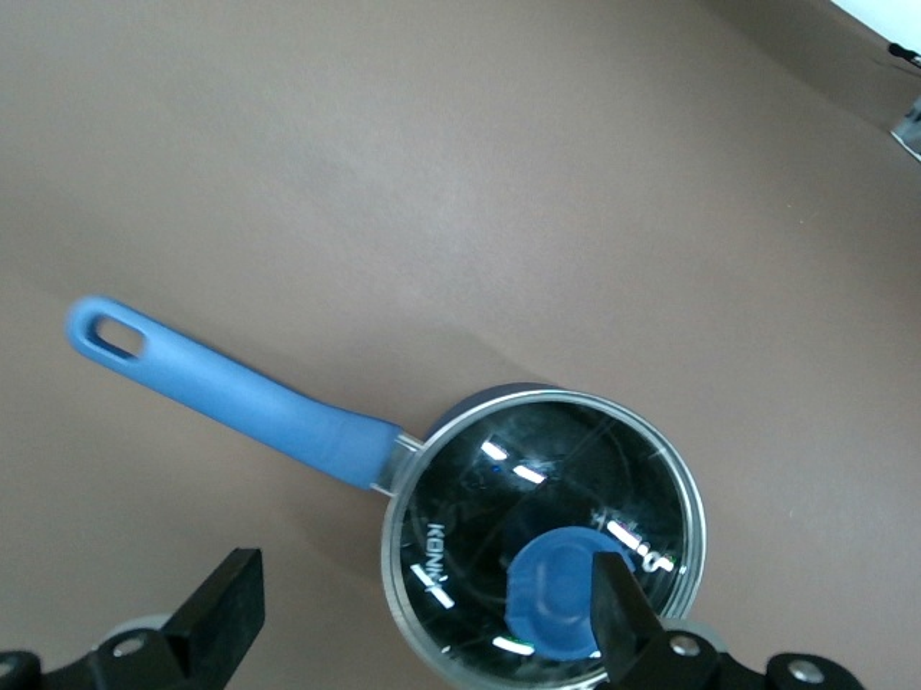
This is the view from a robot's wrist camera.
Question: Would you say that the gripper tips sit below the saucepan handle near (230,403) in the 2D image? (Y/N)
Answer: Y.

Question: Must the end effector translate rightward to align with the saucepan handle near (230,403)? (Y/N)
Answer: N

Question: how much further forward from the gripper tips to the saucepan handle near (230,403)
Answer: About 10.6 cm, forward only.

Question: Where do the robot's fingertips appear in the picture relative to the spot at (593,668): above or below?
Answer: In the picture, the robot's fingertips are above the spot at (593,668).

